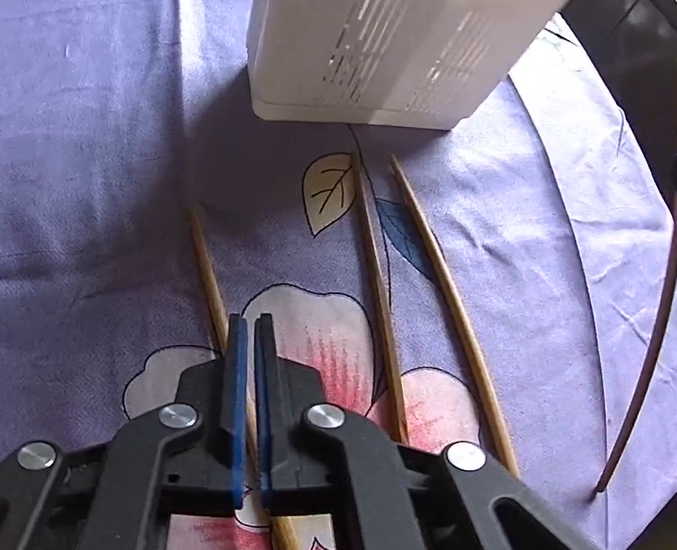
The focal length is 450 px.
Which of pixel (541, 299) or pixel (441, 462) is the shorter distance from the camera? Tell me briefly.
Looks like pixel (441, 462).

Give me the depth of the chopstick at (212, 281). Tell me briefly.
I'd estimate 19 centimetres.

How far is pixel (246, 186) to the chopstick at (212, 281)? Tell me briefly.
About 5 centimetres apart.

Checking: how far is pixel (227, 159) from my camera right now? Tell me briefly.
I'd estimate 21 centimetres.

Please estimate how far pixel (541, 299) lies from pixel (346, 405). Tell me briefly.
I get 14 centimetres.

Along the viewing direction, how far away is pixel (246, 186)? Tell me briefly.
Roughly 21 centimetres from the viewpoint.

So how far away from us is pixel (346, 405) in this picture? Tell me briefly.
That's 19 centimetres.

